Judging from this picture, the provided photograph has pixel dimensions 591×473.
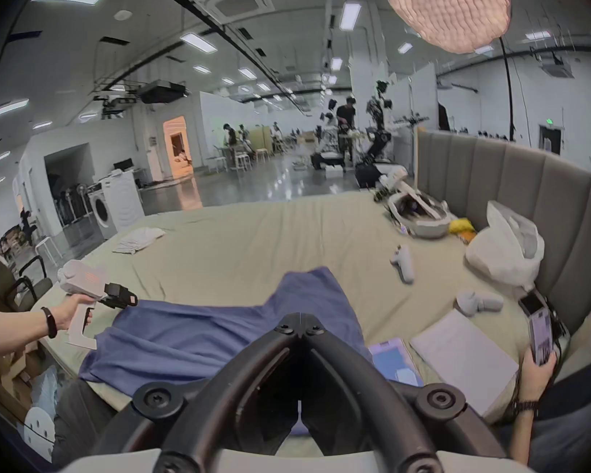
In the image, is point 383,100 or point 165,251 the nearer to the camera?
point 165,251

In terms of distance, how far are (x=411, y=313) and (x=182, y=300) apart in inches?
22.39

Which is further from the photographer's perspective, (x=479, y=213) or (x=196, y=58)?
(x=196, y=58)

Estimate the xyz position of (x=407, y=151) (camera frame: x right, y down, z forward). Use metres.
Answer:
(2.044, -1.540, 3.169)

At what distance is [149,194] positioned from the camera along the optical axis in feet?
16.489

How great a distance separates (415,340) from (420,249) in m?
0.339

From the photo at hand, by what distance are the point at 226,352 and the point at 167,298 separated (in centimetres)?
27.2

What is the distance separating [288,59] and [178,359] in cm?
890.7

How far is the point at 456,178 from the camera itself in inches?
26.02

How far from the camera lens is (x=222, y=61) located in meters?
5.165

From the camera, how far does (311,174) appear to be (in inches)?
156.42

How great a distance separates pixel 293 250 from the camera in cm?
66.3

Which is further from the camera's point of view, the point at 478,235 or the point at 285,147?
the point at 285,147

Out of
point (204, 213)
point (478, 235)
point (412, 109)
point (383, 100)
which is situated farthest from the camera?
point (412, 109)

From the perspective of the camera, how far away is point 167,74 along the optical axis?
4.864 metres

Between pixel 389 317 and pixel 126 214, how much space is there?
3.130 m

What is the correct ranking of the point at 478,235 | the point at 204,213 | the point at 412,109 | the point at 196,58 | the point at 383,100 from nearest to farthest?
the point at 478,235 < the point at 204,213 < the point at 383,100 < the point at 412,109 < the point at 196,58

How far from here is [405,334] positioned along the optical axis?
33.7 centimetres

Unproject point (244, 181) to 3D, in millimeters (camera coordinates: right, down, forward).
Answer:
(-1117, -1179, 4264)

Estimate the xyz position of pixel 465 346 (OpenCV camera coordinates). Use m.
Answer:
(0.323, 0.218, 0.266)

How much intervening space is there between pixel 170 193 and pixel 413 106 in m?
5.544

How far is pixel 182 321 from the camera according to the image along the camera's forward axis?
1.388ft

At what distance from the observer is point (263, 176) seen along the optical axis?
4399mm
